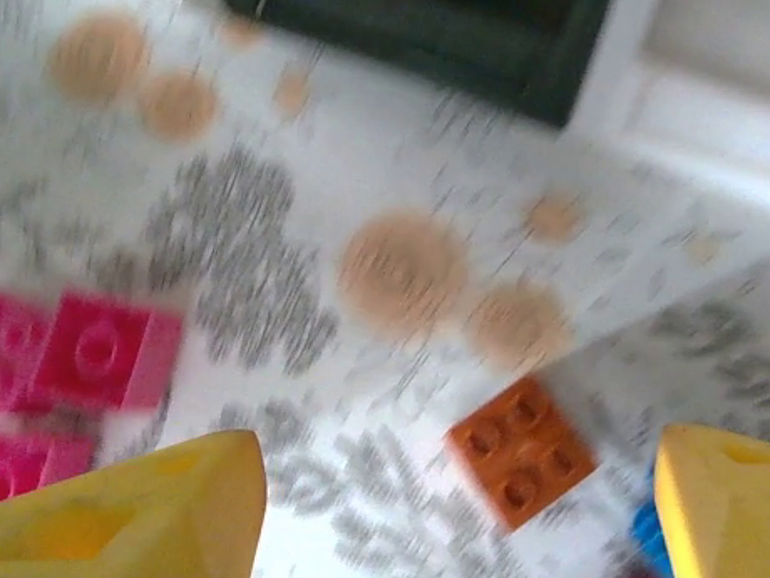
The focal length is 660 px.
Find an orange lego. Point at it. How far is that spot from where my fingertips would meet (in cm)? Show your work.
Where the fingertips would meet: at (461, 459), depth ≈ 9.3 cm
Orange lego: at (524, 446), depth ≈ 18.0 cm
Forward = object depth - fingertip depth = 18.0 - 9.3 = 8.7 cm
Right of the fingertips ≈ 1.9 cm
Down from the fingertips ≈ 3.0 cm
Straight-line distance = √(forward² + right² + down²) = √(8.7² + 1.9² + 3.0²) = 9.4 cm
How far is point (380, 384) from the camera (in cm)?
20.7
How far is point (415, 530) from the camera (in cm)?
19.4
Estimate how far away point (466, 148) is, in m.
0.23
